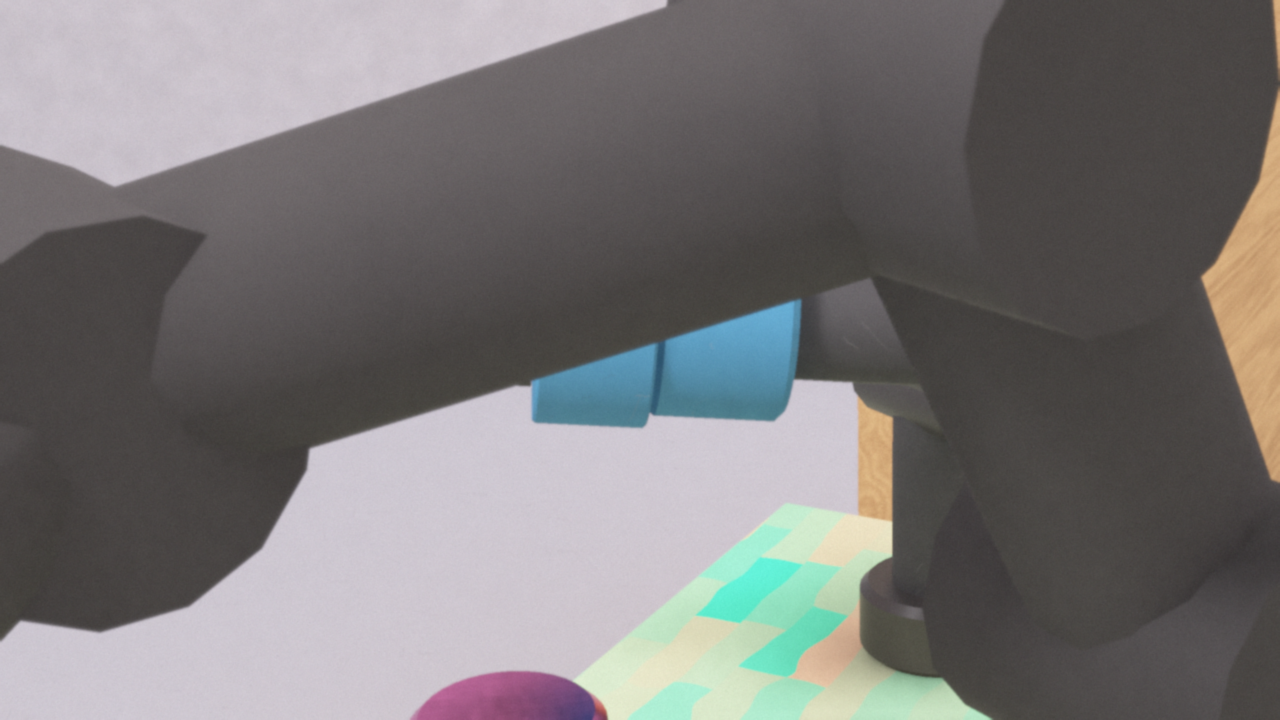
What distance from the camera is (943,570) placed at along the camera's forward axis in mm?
512

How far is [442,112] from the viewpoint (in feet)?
1.315

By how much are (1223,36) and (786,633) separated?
58.7cm

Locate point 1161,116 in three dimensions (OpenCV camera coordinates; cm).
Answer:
(10.3, -4.8, 37.9)

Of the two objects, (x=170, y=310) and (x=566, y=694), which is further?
(x=566, y=694)

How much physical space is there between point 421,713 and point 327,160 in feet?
0.896

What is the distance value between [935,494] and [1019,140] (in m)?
0.526

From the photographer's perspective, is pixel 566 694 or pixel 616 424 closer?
pixel 566 694

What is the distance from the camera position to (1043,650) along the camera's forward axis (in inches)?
19.03

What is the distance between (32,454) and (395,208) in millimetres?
88

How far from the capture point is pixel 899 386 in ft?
2.800

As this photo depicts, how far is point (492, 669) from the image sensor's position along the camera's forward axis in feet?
7.824

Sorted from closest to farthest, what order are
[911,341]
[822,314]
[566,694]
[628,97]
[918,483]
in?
1. [628,97]
2. [911,341]
3. [566,694]
4. [822,314]
5. [918,483]

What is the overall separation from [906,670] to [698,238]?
535mm

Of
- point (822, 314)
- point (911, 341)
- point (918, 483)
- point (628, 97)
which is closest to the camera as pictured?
point (628, 97)

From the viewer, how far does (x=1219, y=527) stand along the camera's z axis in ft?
1.467

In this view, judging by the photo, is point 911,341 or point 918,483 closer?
point 911,341

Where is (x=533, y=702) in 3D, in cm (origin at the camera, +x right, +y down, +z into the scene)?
(-3.5, 11.2, 62.9)

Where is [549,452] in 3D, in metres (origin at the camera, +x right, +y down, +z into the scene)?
(-0.145, 0.149, 3.079)

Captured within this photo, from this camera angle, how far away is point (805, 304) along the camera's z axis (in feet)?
2.273

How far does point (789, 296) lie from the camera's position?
411mm

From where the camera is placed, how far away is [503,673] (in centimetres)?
64.9

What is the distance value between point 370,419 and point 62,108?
3.236 m
